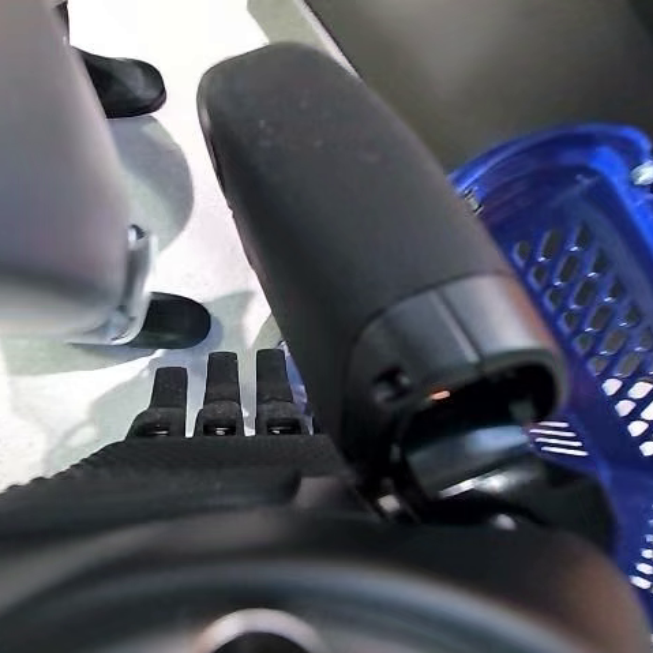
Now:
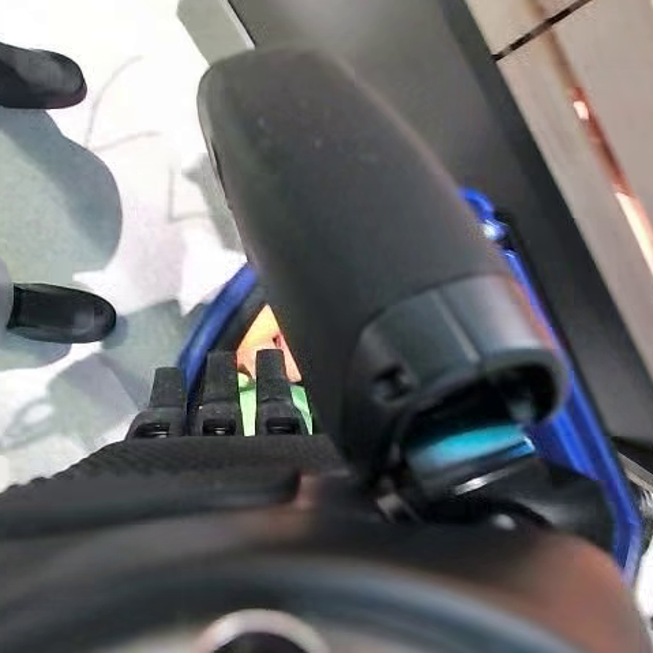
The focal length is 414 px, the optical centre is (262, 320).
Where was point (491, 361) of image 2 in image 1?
on the gripper
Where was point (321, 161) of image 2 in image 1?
on the gripper
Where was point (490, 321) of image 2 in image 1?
on the gripper
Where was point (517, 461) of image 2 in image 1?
on the gripper
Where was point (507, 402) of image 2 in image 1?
on the gripper
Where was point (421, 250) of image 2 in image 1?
on the gripper
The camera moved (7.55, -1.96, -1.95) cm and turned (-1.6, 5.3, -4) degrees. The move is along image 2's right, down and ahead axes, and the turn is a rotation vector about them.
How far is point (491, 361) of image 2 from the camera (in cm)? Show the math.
Same point in image 1: it moves with the camera, so can't triangulate
Depth by eye ≈ 5.1 cm
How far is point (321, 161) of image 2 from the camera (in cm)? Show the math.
Same point in image 1: it moves with the camera, so can't triangulate
Depth by eye ≈ 6.7 cm
